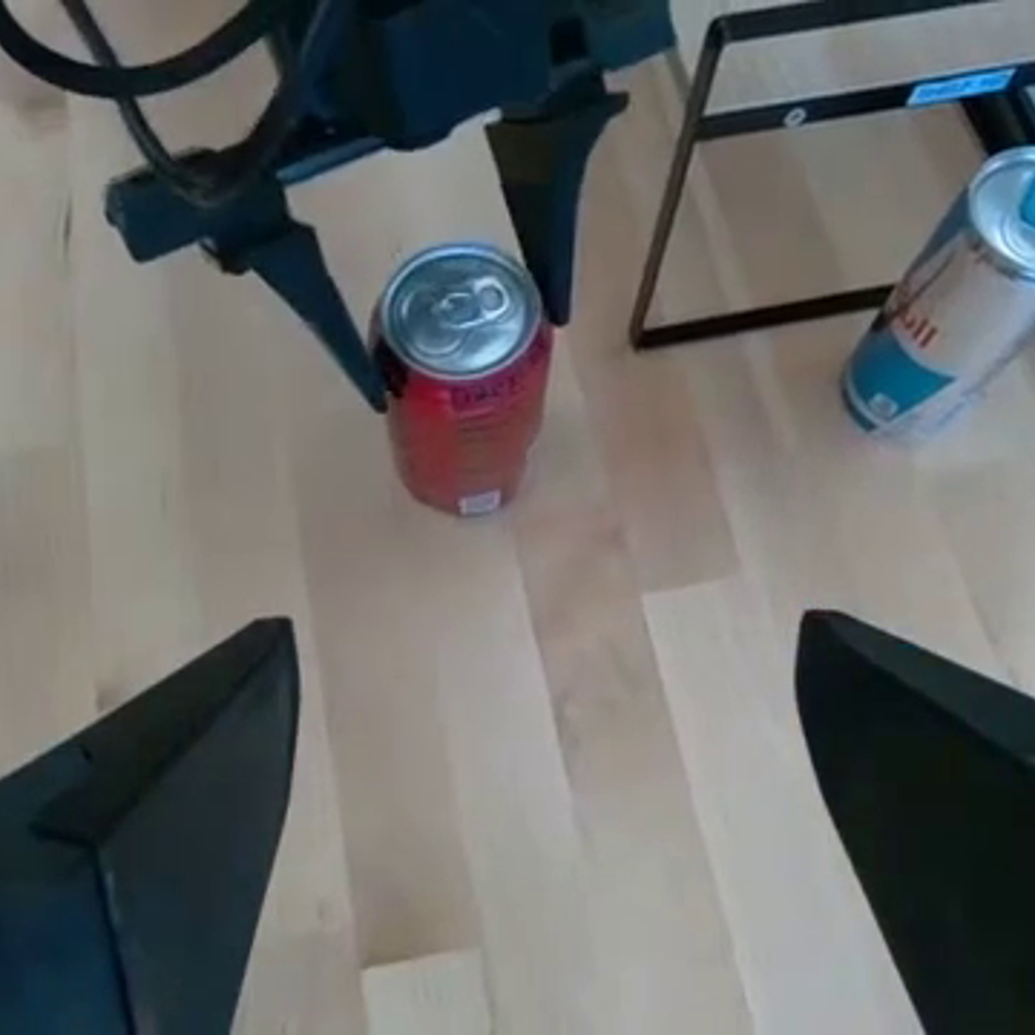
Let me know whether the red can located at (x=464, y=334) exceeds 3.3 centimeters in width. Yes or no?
yes

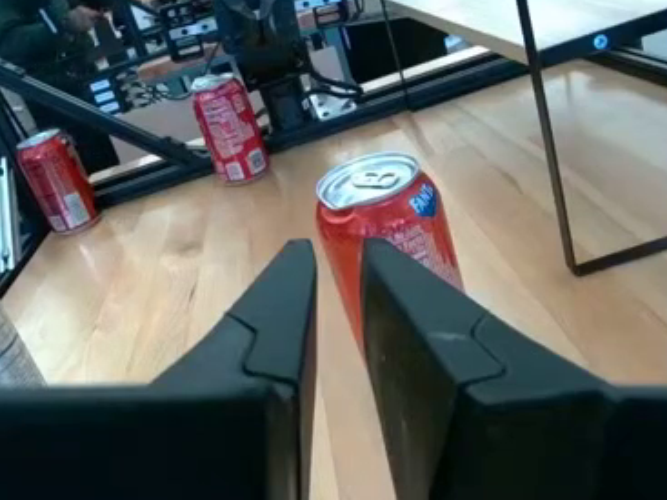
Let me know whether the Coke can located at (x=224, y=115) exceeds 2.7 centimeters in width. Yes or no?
yes

